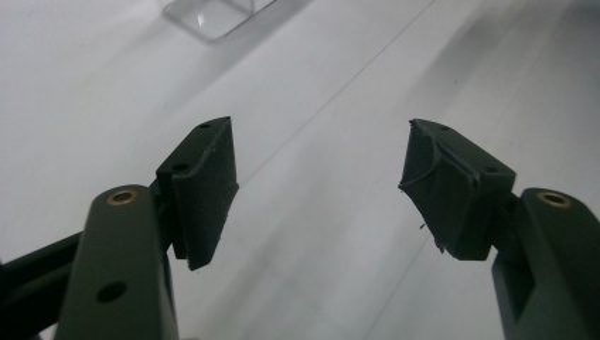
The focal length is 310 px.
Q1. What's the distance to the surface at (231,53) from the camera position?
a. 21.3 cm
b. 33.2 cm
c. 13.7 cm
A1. a. 21.3 cm

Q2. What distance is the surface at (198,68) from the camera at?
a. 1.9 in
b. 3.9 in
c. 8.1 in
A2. c. 8.1 in

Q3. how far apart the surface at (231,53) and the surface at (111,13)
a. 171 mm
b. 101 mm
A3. b. 101 mm

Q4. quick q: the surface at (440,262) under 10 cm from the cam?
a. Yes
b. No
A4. b. No

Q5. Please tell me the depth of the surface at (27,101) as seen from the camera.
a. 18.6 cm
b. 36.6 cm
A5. a. 18.6 cm

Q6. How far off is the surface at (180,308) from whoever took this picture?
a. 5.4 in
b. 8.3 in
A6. a. 5.4 in

